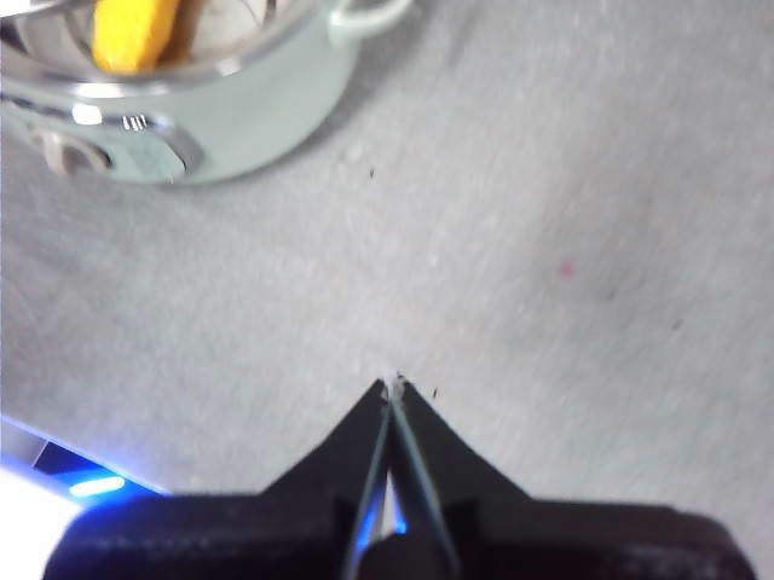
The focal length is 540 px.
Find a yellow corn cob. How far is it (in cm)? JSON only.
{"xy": [132, 33], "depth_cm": 29.3}
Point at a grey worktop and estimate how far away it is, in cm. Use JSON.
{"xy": [544, 241], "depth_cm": 40.4}
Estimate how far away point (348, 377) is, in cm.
37.4
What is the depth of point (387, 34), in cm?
41.8
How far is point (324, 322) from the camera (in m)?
0.378
